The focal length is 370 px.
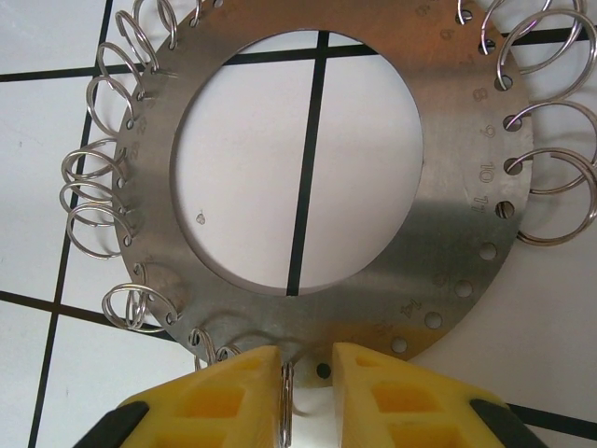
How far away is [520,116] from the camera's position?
0.097 metres

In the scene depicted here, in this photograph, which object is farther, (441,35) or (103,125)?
(103,125)

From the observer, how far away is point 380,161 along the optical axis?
4.36 inches

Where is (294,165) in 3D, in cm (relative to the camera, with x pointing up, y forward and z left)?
(2.0, 12.0, 0.1)

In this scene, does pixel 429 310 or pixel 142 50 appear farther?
pixel 142 50

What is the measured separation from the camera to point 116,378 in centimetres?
13.4

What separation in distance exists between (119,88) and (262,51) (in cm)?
6.3

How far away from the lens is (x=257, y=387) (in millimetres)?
69

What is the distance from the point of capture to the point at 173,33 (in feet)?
0.459

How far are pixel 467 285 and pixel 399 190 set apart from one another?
0.032 metres

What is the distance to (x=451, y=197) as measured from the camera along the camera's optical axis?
101 millimetres

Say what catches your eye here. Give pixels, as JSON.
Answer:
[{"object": "keyring", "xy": [529, 237]}]

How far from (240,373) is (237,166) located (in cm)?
7.4

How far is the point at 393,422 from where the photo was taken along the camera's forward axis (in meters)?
0.058

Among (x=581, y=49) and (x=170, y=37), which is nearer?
(x=581, y=49)

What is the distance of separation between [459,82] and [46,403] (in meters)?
0.187

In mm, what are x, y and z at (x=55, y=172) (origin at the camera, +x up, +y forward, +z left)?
(24, 157, 104)

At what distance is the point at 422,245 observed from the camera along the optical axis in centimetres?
10.2
